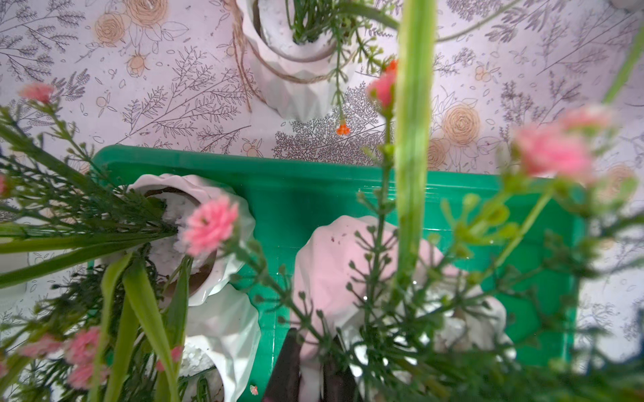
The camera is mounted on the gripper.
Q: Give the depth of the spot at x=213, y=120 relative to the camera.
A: 0.215 meters
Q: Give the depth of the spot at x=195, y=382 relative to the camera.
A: 0.173 meters
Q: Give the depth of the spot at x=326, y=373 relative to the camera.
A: 0.070 meters
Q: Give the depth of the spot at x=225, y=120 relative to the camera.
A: 0.216 meters
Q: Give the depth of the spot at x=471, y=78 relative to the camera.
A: 0.224 meters
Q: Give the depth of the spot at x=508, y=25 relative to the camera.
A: 0.223 meters
